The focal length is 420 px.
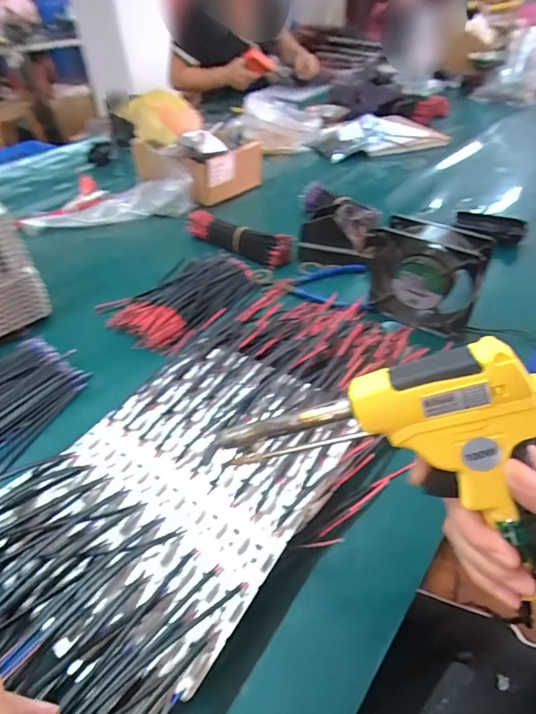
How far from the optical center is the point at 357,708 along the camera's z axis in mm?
261

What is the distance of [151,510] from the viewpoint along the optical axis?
31.3cm

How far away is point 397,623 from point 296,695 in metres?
0.08

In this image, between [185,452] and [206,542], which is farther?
[185,452]

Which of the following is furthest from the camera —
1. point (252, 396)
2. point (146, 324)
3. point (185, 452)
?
point (146, 324)

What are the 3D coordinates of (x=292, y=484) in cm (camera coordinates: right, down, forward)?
(1.9, 9.9, 32.5)

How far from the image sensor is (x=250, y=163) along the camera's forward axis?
0.85 m

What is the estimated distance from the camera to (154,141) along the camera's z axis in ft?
2.67

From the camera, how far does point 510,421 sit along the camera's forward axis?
0.20 meters

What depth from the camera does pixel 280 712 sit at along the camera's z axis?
10.24 inches

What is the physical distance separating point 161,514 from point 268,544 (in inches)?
3.23

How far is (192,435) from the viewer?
0.36 meters

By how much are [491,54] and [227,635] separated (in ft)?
6.30

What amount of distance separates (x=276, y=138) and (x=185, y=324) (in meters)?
0.80

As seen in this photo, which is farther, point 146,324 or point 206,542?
point 146,324

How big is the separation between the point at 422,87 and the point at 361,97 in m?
0.20

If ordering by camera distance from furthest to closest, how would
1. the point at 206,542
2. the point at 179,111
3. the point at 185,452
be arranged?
the point at 179,111
the point at 185,452
the point at 206,542

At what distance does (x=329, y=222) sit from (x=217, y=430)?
386mm

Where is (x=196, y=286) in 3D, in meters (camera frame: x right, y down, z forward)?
(-0.099, -0.097, 0.580)

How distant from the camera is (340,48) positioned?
1.70 m

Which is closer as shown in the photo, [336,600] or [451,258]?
[336,600]

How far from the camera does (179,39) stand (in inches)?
62.54

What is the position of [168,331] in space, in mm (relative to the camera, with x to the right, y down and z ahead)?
(-124, -32, 523)
